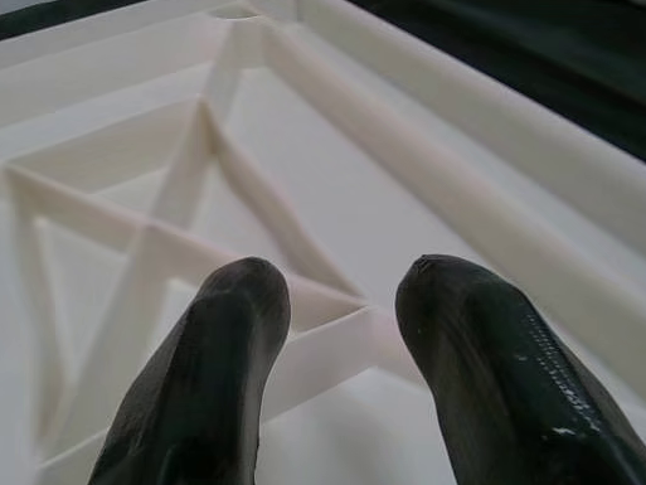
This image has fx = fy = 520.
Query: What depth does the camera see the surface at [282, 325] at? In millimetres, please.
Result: 101 mm.
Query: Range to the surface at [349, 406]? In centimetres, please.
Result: 13.5 cm.
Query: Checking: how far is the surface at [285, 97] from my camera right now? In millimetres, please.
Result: 249 mm.
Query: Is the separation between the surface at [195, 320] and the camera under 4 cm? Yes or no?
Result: No.
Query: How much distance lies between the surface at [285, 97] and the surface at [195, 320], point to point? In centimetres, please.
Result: 19.5 cm.
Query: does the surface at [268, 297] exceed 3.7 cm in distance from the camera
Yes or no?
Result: Yes.
